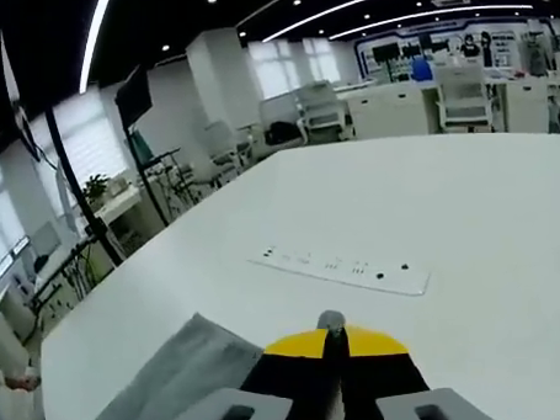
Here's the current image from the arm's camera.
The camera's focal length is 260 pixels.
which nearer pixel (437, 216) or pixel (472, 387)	Pixel (472, 387)
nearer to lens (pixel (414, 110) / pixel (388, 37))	Pixel (414, 110)
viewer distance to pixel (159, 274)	525 mm
